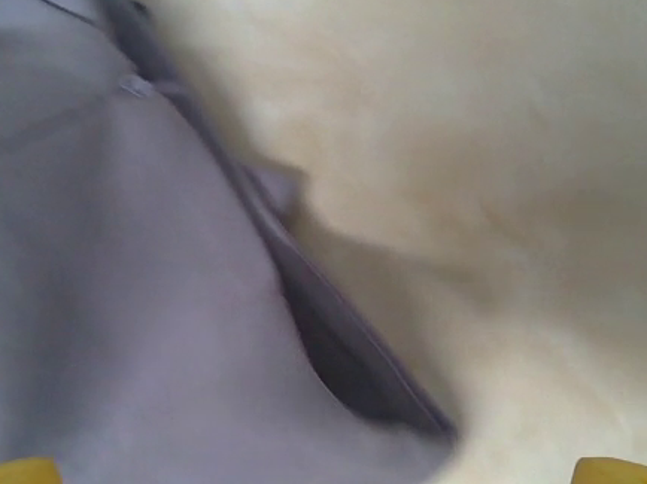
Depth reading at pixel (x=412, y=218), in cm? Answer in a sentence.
Looking through the camera, pixel (x=412, y=218) is about 15.6 cm away.
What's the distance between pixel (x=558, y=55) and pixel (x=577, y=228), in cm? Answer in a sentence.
The distance from pixel (x=558, y=55) to pixel (x=577, y=228) is 4.2 cm.
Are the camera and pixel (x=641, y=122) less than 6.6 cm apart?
No.
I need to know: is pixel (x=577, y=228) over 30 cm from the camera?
No.
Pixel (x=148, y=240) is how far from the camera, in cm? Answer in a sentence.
Along the camera's viewing axis, pixel (x=148, y=240) is 16.5 cm out.
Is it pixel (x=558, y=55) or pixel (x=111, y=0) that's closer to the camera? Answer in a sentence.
In the depth comparison of pixel (x=558, y=55) and pixel (x=111, y=0), the closer one is pixel (x=558, y=55).
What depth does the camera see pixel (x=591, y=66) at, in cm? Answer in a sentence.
From the look of it, pixel (x=591, y=66) is 14.0 cm from the camera.
